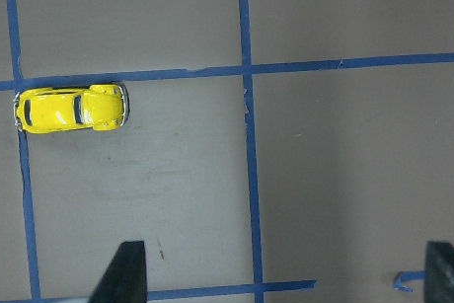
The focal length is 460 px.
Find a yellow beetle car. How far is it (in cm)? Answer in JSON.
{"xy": [98, 107], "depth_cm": 46.0}
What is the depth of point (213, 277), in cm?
50.2
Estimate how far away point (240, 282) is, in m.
0.503
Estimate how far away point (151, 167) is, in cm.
49.5
